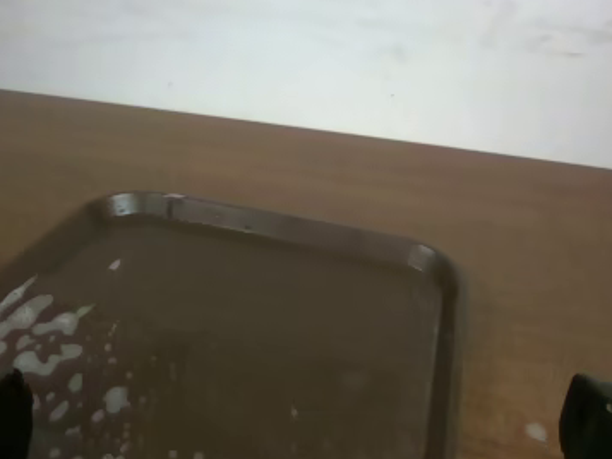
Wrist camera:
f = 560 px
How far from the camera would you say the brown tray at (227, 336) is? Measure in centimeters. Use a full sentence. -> By my estimate, the brown tray is 33.4 centimeters from the camera.
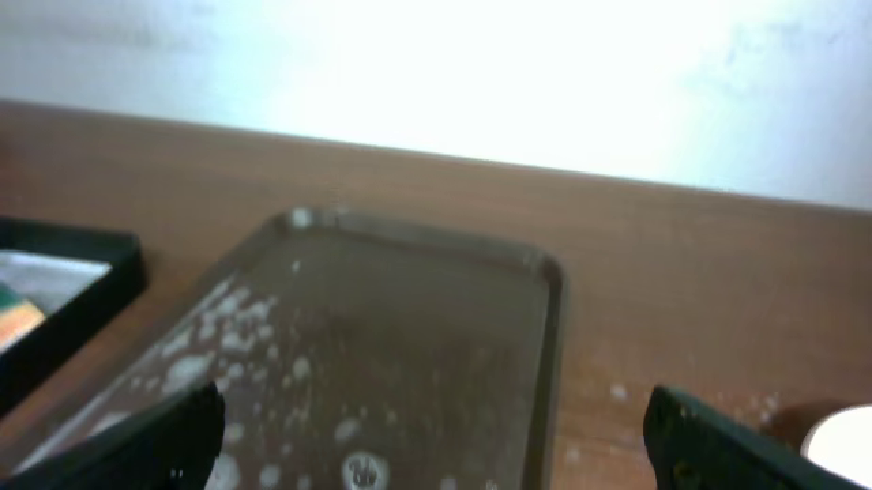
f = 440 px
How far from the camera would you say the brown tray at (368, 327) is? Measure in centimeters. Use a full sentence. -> By my estimate, the brown tray at (368, 327) is 34.0 centimeters from the camera.
